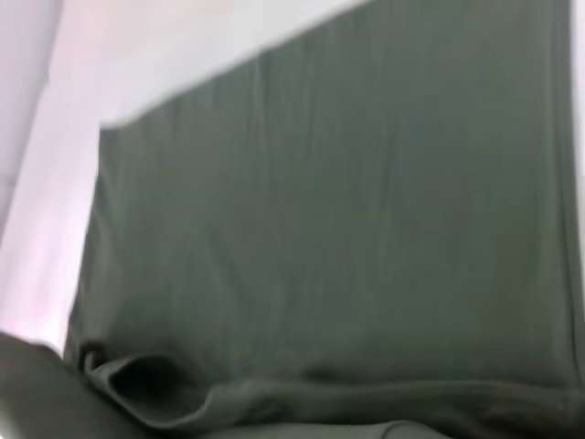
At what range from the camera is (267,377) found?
0.39 m

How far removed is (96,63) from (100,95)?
0.207 ft

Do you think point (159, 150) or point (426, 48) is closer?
point (426, 48)

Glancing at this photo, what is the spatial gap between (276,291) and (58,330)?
367 millimetres

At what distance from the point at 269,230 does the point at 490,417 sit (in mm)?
214

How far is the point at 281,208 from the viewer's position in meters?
0.43

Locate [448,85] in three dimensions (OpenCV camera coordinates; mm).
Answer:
(94, -85, 347)

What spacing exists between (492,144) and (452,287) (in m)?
0.08

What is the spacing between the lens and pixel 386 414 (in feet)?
1.04

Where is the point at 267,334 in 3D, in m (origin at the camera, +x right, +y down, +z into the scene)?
(-0.022, 0.082, 0.406)

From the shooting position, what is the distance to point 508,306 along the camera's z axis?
0.28 meters

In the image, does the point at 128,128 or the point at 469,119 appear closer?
the point at 469,119

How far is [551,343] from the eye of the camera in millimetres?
267

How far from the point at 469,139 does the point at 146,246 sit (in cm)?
34.6

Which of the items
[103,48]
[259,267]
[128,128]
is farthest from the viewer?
[103,48]

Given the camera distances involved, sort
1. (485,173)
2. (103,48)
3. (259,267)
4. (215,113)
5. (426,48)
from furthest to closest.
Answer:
1. (103,48)
2. (215,113)
3. (259,267)
4. (426,48)
5. (485,173)

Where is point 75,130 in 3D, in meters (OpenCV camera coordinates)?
(-0.303, -0.125, 0.761)

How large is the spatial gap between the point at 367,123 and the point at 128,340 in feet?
1.04

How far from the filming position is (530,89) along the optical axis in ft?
0.99

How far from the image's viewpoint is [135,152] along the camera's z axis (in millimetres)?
614

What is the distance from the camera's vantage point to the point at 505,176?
0.30 metres

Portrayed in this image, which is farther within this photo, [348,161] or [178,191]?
[178,191]

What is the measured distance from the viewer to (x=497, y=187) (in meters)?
0.30
